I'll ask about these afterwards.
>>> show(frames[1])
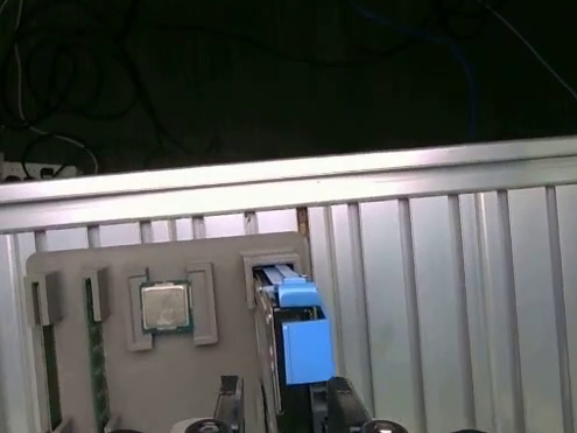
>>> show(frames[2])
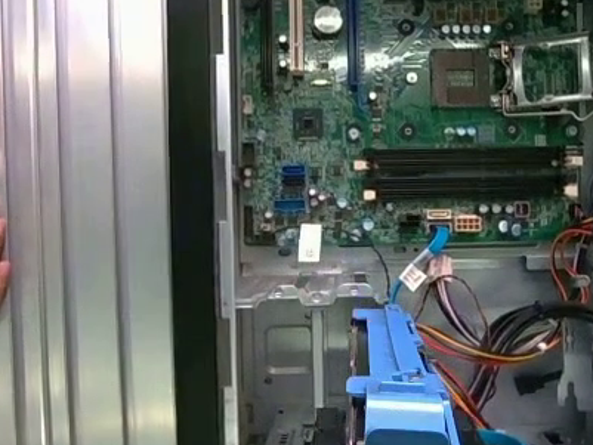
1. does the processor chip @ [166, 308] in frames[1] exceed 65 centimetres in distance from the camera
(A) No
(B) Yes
A
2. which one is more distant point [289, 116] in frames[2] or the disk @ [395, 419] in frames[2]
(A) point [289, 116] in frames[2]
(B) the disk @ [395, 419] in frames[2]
A
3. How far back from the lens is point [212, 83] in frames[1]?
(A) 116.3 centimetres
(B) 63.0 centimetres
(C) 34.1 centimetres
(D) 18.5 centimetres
A
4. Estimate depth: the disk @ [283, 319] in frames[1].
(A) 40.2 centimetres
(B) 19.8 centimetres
B
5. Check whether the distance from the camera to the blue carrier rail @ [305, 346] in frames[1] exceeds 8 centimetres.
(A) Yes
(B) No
A
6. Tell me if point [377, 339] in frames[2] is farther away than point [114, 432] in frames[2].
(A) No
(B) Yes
A
